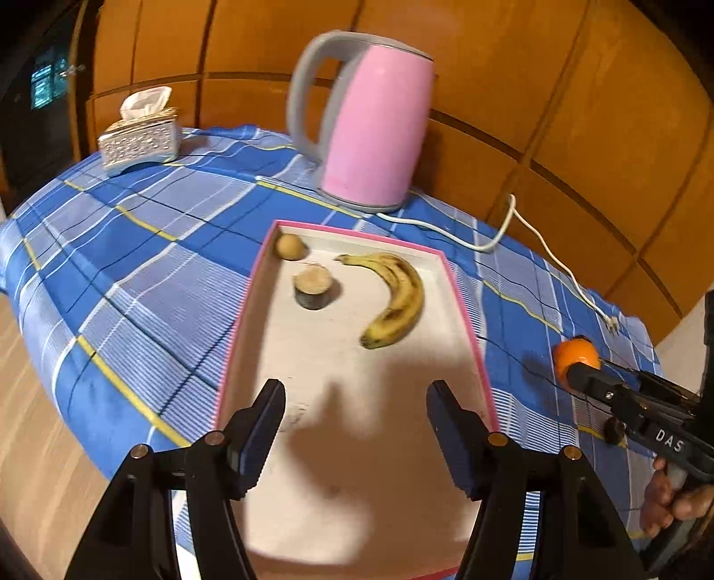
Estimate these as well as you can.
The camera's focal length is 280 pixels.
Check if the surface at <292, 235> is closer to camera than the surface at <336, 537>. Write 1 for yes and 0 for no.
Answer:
0
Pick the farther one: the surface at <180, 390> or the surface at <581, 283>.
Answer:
The surface at <581, 283>
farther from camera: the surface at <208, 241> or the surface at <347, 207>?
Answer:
The surface at <347, 207>
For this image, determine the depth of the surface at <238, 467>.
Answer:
6.5 cm
